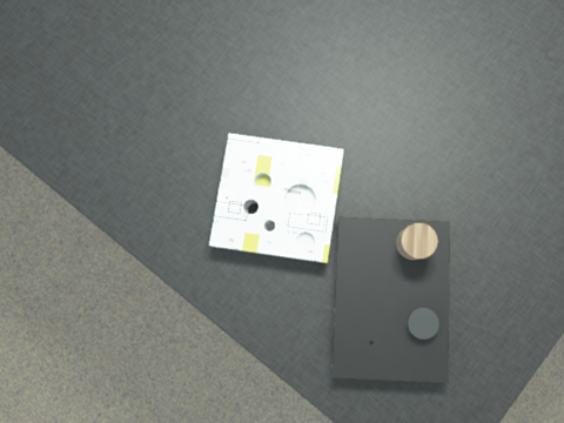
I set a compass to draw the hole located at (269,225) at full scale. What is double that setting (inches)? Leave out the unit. 0.6
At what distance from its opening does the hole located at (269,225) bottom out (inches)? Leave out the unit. 1.0
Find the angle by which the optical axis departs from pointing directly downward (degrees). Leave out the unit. 9
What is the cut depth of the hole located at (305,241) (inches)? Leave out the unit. 0.3
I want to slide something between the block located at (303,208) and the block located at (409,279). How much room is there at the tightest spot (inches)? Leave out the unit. 0.2
